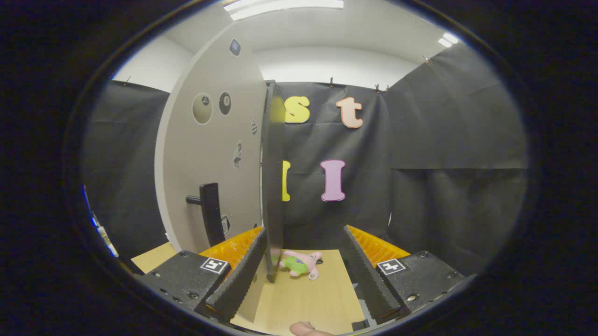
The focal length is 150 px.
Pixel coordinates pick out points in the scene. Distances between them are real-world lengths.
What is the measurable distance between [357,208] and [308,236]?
421mm

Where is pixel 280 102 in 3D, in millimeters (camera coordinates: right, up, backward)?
(-98, 352, -584)

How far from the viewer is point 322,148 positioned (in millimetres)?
984

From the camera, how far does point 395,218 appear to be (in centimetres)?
86.1

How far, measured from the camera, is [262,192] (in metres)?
0.457

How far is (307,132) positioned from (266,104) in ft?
1.881

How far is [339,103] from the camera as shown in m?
0.947

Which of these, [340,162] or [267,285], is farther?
[340,162]

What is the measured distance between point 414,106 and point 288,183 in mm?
975

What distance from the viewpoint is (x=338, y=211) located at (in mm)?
1000

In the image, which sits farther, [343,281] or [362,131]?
[362,131]

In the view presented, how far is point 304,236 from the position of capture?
1.030 m

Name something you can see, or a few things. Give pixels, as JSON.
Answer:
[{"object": "tabletop", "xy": [308, 298]}]

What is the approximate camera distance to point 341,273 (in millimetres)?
608

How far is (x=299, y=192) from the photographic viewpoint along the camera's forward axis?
1.012m

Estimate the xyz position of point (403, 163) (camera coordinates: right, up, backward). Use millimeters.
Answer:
(605, 73, -787)

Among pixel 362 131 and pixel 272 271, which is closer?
pixel 272 271

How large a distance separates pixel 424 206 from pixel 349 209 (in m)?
0.512
